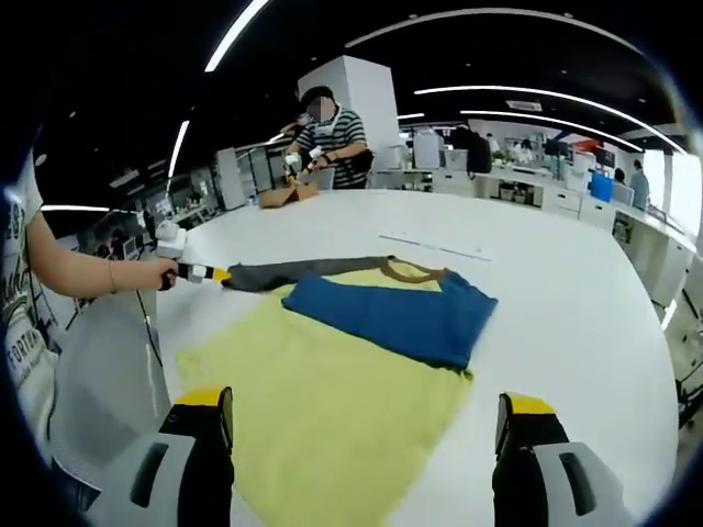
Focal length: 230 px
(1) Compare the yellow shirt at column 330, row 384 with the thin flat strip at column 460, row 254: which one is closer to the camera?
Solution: the yellow shirt
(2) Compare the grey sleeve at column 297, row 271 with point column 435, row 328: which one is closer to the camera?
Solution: point column 435, row 328
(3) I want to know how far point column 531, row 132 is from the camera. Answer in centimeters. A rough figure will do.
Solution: 344cm
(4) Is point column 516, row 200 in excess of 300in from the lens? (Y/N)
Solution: N
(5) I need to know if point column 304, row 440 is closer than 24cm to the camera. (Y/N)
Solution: Y
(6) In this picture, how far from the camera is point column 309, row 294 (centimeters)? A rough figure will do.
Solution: 38cm
